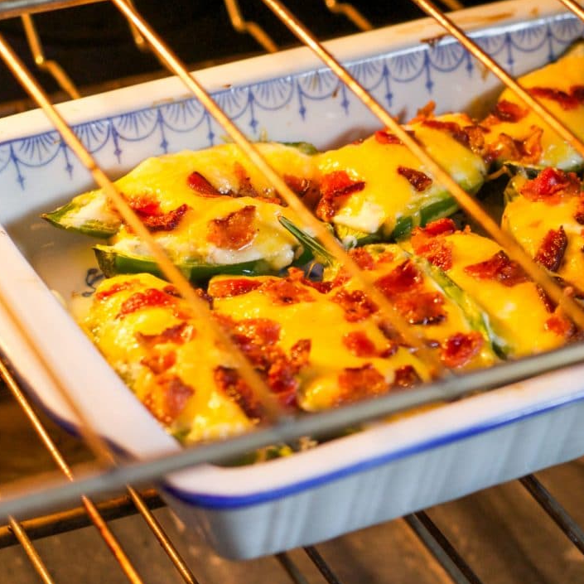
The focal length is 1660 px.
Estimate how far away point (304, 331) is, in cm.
42.2
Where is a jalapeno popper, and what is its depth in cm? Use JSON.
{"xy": [199, 212], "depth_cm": 46.1}
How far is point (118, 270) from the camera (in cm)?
45.6
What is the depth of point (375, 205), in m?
0.477
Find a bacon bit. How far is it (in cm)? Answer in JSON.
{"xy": [148, 301], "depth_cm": 42.9}
